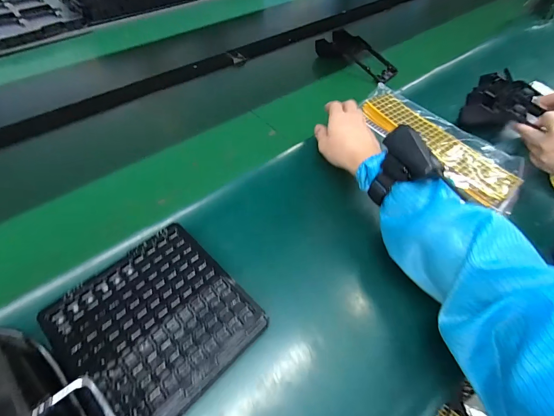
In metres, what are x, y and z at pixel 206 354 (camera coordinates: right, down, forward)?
(-0.066, 0.137, 0.289)

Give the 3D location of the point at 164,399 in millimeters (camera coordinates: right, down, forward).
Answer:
(-97, 166, 268)

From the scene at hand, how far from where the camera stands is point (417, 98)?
618 mm

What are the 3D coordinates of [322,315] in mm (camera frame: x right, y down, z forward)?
(56, 131, 376)

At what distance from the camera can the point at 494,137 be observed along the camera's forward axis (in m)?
0.63

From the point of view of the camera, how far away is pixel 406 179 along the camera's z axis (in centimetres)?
33.9

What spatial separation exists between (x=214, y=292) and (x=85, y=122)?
1.568 ft

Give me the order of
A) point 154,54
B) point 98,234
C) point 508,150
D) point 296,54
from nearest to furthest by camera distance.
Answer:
1. point 98,234
2. point 508,150
3. point 296,54
4. point 154,54

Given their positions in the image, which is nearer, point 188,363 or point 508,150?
point 188,363

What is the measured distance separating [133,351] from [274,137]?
423 millimetres

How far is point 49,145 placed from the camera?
55.7cm

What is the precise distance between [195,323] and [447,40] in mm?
973

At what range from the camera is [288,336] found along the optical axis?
36.8 centimetres

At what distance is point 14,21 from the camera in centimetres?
76.0

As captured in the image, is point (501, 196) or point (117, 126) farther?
point (117, 126)

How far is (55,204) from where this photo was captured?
1.382 feet

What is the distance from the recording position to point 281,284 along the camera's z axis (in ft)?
1.27

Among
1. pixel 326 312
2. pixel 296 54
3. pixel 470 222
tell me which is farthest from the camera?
pixel 296 54

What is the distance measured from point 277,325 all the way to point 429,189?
9.09 inches

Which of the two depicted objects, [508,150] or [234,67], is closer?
[508,150]

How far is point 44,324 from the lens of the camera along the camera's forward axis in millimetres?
301

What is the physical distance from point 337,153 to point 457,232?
183mm

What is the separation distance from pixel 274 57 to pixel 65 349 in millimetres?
694
